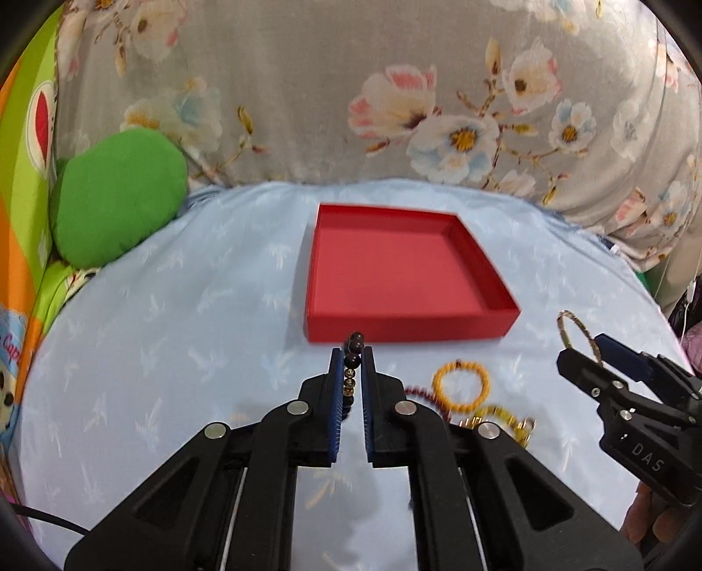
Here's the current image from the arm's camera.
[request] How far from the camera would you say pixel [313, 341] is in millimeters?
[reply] 276 mm.
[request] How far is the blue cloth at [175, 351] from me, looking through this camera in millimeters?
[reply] 251 mm.
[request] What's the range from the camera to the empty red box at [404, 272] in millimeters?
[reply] 384 mm.
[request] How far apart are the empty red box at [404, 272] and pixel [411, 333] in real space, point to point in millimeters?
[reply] 131 mm.
